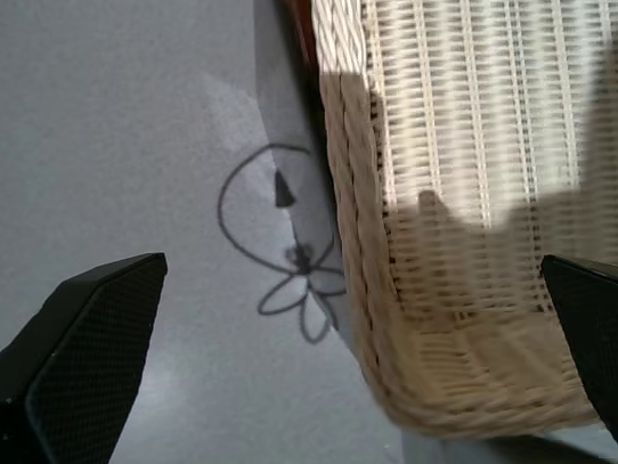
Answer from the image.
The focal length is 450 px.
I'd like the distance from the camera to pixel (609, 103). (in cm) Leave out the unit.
24.9

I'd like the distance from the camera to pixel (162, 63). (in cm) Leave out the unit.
58.9

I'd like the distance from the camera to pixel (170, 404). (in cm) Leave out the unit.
63.0

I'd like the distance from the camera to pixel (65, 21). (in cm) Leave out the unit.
59.1

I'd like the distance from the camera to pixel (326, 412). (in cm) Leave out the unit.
61.2

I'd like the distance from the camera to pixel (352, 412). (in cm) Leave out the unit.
60.9

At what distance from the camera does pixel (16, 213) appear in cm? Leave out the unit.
62.0

